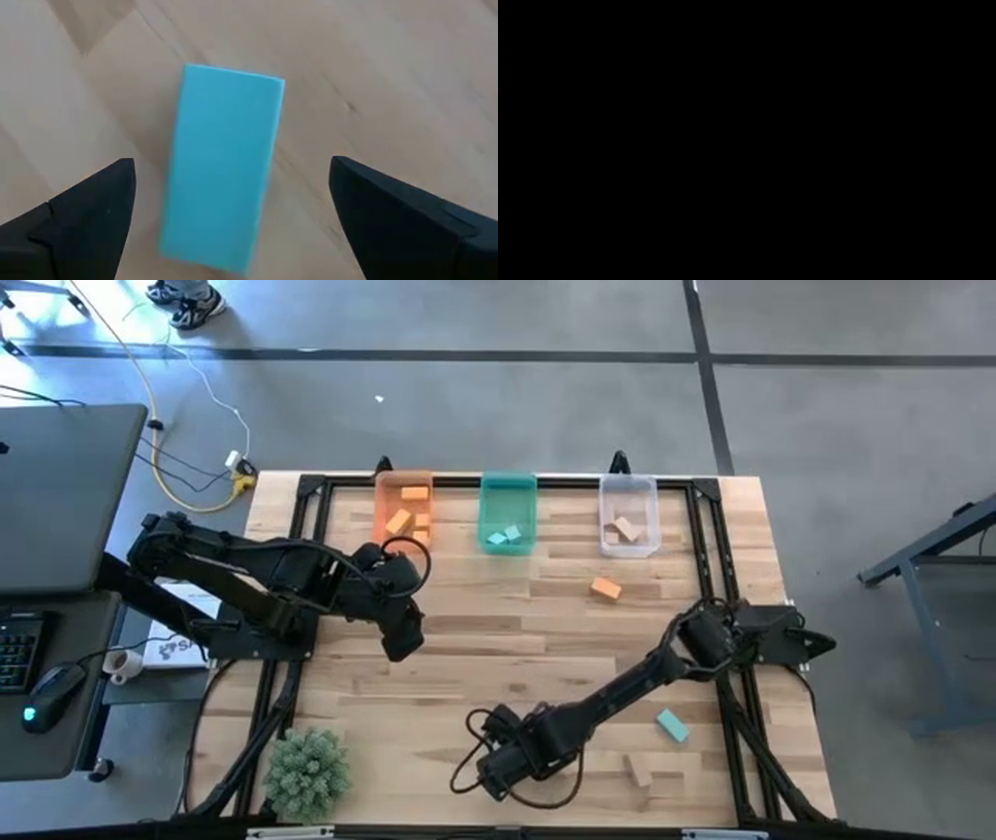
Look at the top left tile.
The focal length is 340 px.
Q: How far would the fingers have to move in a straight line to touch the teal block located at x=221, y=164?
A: 0.4 inches.
